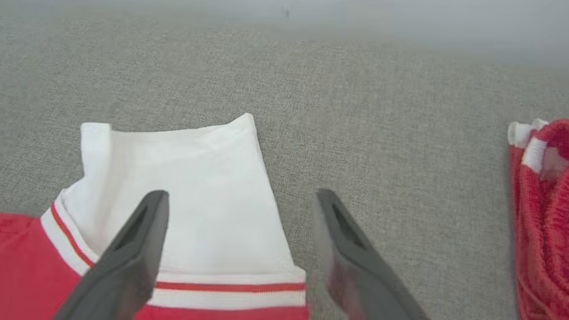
<question>depth check: point column 445, row 279 vs point column 93, row 60, which is farther</question>
<answer>Point column 93, row 60</answer>
<question>Estimate the camera's range to point column 450, row 268.</question>
<answer>Approximately 0.203 m</answer>
<question>Between point column 39, row 76 and point column 59, row 196, which is nearer the lens?</question>
<answer>Point column 59, row 196</answer>
<question>Let me know the depth of point column 105, row 63.</question>
<answer>Approximately 0.277 m</answer>
<question>What is the direct line distance between point column 59, row 196 and point column 450, row 268?</question>
<answer>Approximately 0.220 m</answer>
<question>What distance separates point column 131, row 113 from the camera?</question>
<answer>Approximately 0.247 m</answer>
<question>Can you estimate how far point column 445, row 279 is from point column 93, row 60?</question>
<answer>Approximately 0.290 m</answer>
